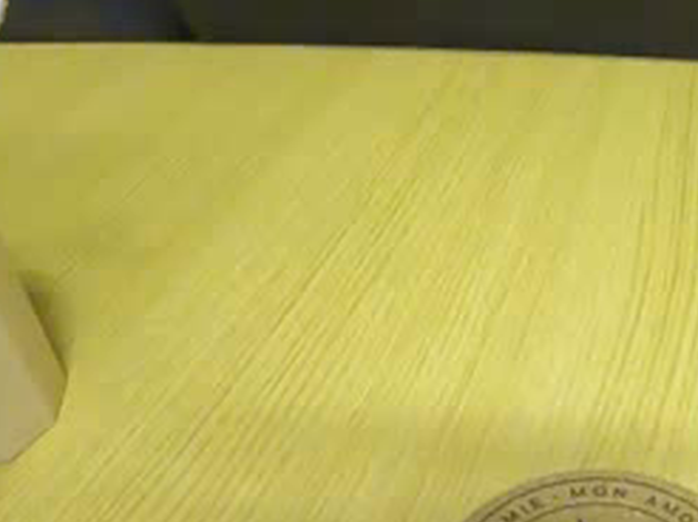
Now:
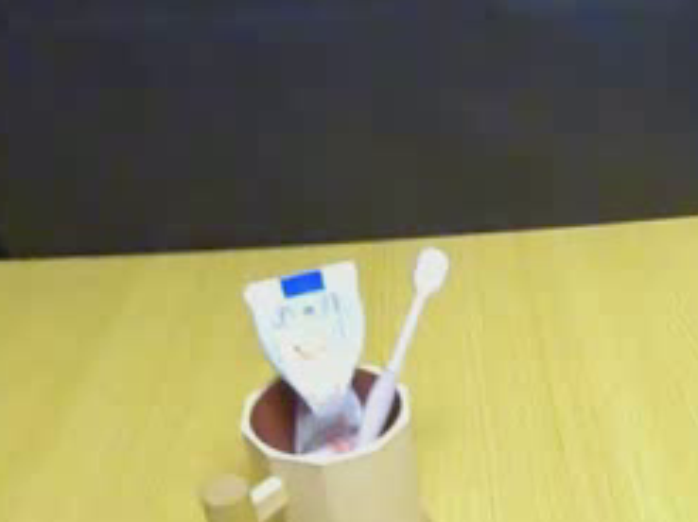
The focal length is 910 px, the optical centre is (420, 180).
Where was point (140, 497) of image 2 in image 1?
[256, 418]
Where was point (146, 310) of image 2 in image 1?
[355, 117]
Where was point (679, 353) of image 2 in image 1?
out of view
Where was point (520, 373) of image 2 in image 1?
out of view
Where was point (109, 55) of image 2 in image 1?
out of view
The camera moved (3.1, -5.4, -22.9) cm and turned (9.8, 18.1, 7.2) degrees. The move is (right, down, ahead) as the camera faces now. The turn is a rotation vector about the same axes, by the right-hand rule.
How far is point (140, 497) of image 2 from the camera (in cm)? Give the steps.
In image 1: (256, 418)
Lens distortion: too large to triangulate
Depth ~ 48.7 cm
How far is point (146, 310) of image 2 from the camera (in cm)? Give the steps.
In image 1: (355, 117)
Lens distortion: too large to triangulate
Depth ~ 68.9 cm
